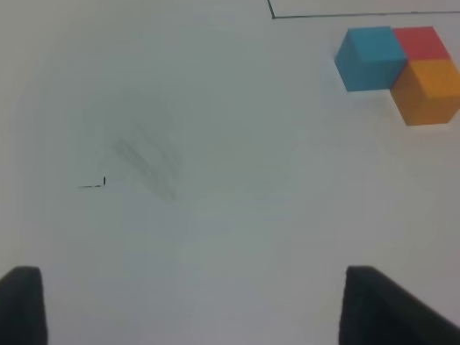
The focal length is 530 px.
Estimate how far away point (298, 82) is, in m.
0.460
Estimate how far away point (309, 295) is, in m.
0.351
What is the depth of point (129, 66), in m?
0.460
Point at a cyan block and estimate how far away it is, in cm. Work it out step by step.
Position in the image: (370, 59)
Edge pixels: (335, 60), (405, 56)
Size in the image = sqrt((405 - 335)**2 + (60 - 56)**2) = 70 px
Actual size ~ 6.0 cm
Distance from the camera = focal length * actual size / size in the image = 530 * 6.0 / 70 = 45.4 cm
